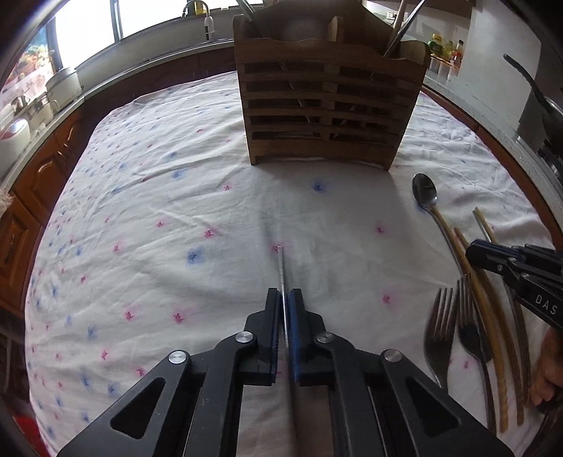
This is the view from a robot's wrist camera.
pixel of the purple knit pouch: Can't see any purple knit pouch.
